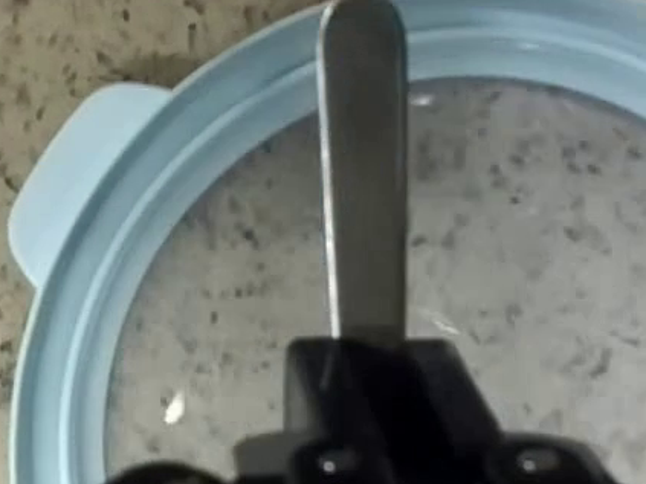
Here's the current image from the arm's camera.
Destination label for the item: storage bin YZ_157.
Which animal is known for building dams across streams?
The beaver
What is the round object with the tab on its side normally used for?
Covering a container
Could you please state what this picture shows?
The picture shows a black gripper with a flat metal piece above a round, blue-rimmed, see-through lid on a speckled surface.
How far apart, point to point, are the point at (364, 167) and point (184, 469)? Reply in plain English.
Between the point at (364, 167) and point (184, 469), the distance is 0.073 m.
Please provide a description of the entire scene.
A round, see-through lid with a light blue rim and a protruding tab lies on a speckled surface. Above it, a flat metal strip with a rounded end extends from a black gripper at the bottom of the view.
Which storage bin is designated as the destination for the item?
The designated destination is storage bin YZ_157.
